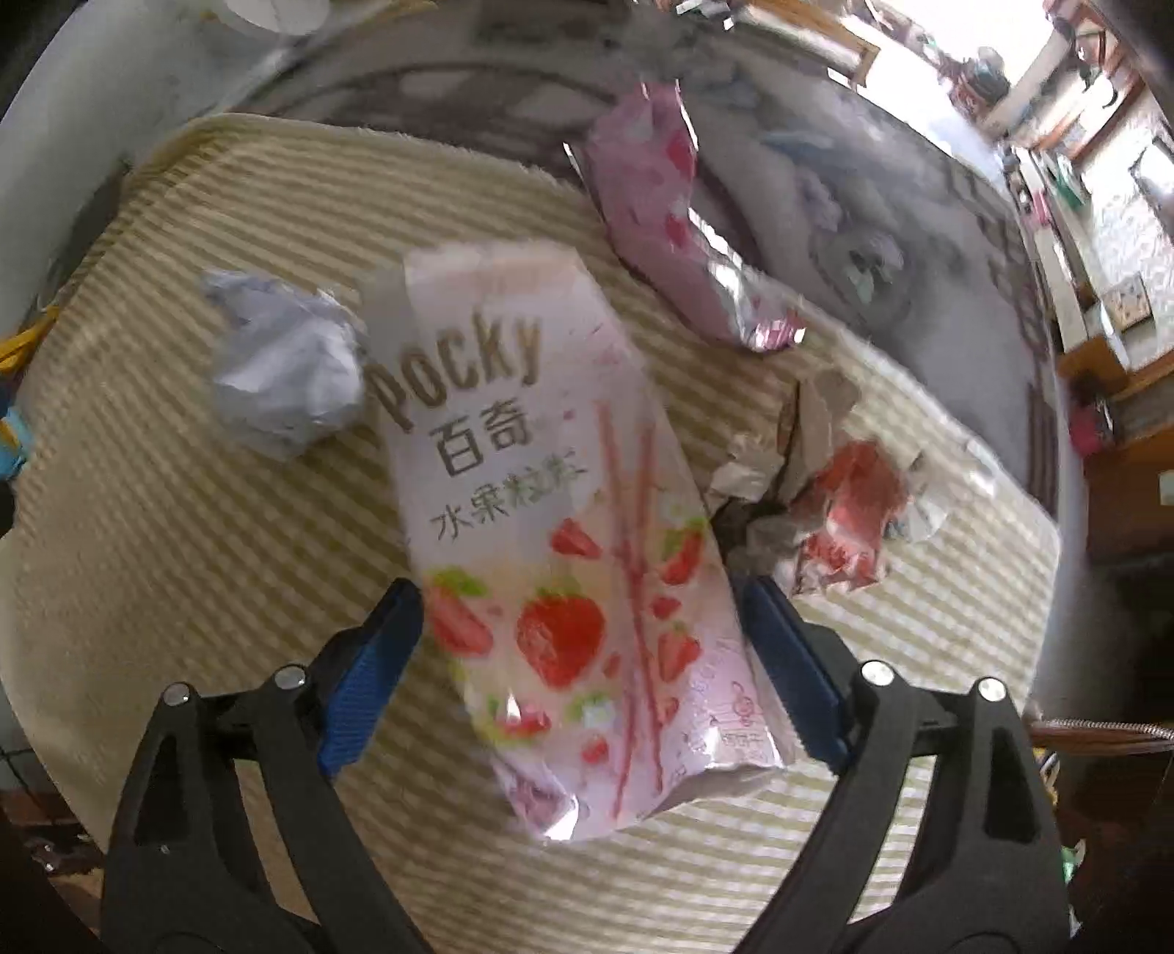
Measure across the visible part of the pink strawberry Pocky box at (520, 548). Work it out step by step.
Actual size ≈ 7.0 cm
Opposite edges: (421, 590), (692, 477)
Apparent size = √((692 − 421)² + (590 − 477)²) = 294 px
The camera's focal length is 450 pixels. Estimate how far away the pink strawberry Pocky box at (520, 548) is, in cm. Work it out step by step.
Depth = focal length × actual size ÷ apparent size = 450 × 7.0 ÷ 294 = 10.7 cm
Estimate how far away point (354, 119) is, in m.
0.197
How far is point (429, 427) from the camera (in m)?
0.102
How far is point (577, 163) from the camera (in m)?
0.188
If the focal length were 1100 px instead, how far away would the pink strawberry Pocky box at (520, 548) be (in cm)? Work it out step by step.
Depth = focal length × actual size ÷ apparent size = 1100 × 7.0 ÷ 294 = 26.2 cm
